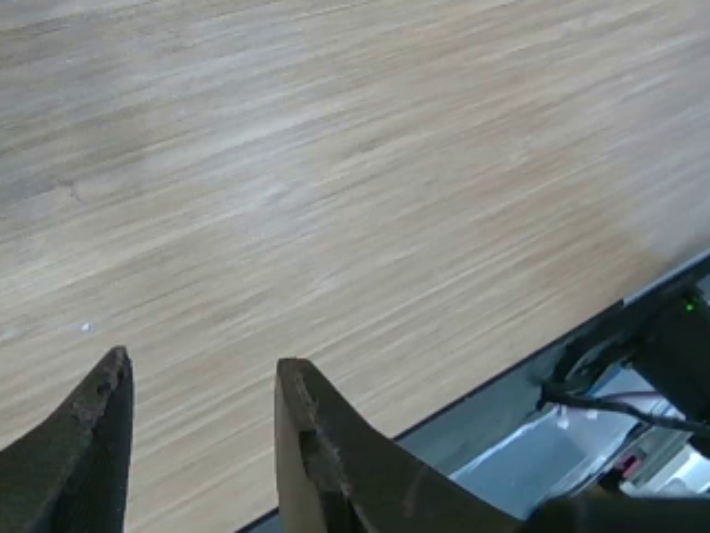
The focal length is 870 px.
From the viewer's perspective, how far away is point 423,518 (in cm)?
7.8

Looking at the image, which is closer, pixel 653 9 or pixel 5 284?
pixel 5 284

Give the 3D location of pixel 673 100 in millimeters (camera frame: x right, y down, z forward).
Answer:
(116, -62, 339)

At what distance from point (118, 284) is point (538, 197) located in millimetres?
178

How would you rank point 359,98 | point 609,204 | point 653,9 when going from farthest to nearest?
point 609,204 → point 653,9 → point 359,98

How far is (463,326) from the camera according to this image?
14.59 inches

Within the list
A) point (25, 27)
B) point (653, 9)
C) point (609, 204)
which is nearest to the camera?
point (25, 27)

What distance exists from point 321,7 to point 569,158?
16.5 cm

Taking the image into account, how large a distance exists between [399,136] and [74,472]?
0.489ft

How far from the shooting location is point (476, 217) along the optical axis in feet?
0.96

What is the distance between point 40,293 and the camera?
0.17 meters

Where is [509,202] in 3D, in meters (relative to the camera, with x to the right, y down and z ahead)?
(0.051, -0.022, 0.303)

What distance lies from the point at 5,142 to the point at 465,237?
0.19 metres

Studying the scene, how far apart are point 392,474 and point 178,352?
142 mm

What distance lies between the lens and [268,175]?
19.4 centimetres

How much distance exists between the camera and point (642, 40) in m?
0.28

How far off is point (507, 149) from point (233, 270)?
3.98 inches

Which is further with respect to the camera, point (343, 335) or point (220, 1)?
point (343, 335)

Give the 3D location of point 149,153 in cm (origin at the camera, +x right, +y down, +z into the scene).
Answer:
(-3.9, -2.1, 16.1)

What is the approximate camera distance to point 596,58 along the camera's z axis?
0.874ft

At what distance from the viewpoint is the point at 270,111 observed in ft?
0.58

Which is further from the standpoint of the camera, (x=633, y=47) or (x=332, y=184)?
(x=633, y=47)

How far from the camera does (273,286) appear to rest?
0.23 m
